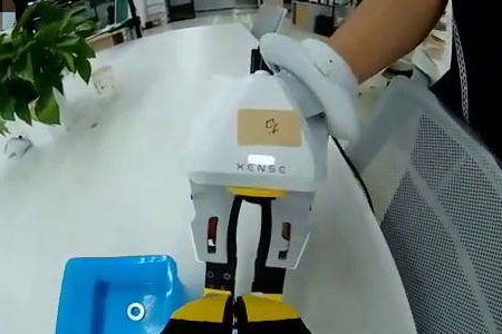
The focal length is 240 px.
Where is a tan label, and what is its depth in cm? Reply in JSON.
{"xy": [262, 127], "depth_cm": 8.9}
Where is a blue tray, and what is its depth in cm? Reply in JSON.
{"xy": [118, 300], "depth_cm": 21.2}
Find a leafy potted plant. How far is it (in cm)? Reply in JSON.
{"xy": [61, 38], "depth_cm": 30.2}
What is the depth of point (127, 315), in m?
0.201
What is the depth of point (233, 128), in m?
0.090
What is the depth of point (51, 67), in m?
0.330
